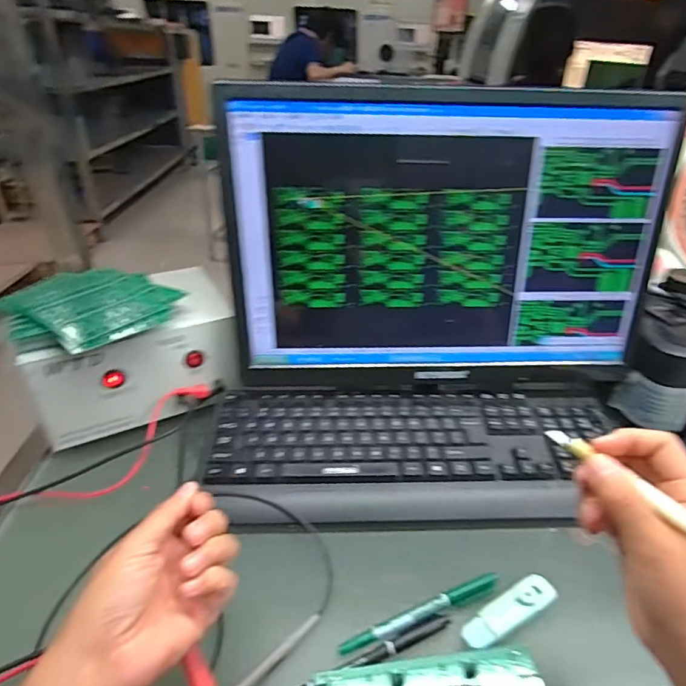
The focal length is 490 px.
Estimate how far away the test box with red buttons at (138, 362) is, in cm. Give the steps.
Opposite edges: (31, 401), (230, 310)
Physical span across the view ≈ 24.8 cm
Span in pixels = sqrt((230 - 31)^2 + (401 - 310)^2) = 219 px
Depth = focal length * physical span / span in pixels = 490 * 24.8 / 219 = 55.5 cm
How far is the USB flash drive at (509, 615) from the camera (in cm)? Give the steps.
Opposite edges: (464, 644), (549, 582)
Physical span across the view ≈ 8.2 cm
Span in pixels = sqrt((549 - 464)^2 + (644 - 582)^2) = 105 px
Depth = focal length * physical span / span in pixels = 490 * 8.2 / 105 = 38.3 cm
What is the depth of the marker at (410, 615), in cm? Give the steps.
Opposite edges: (337, 651), (497, 578)
Physical span across the view ≈ 13.7 cm
Span in pixels = sqrt((497 - 337)^2 + (651 - 578)^2) = 176 px
Depth = focal length * physical span / span in pixels = 490 * 13.7 / 176 = 38.1 cm
